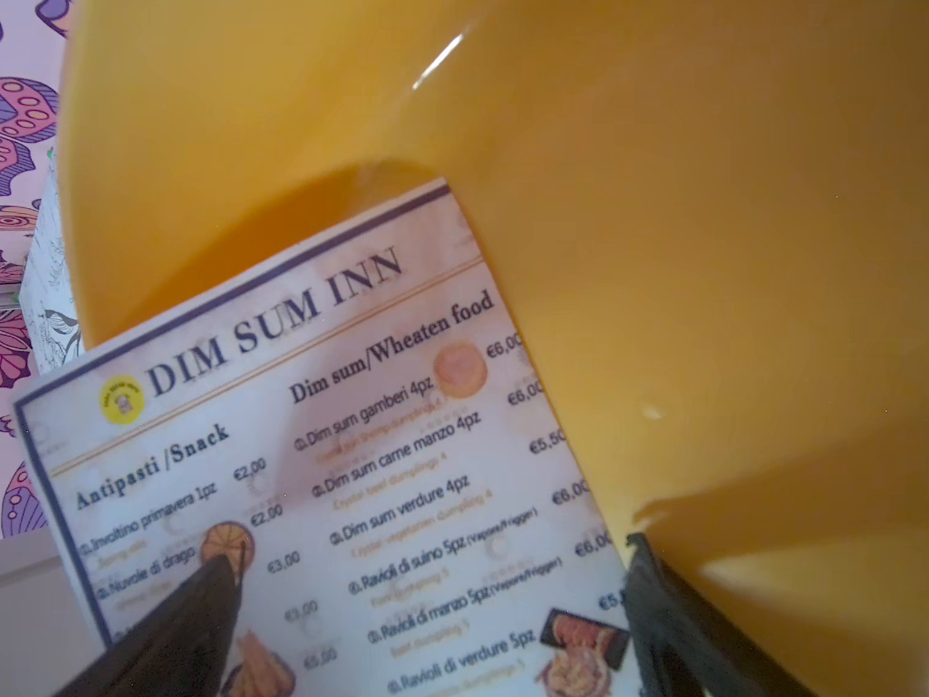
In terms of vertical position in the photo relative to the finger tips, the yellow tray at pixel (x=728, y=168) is further up.
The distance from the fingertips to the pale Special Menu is 1.8 inches.
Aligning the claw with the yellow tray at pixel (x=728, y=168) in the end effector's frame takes 2.2 inches right and 3.2 inches up.
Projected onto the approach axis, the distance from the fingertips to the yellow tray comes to 0.8 inches.
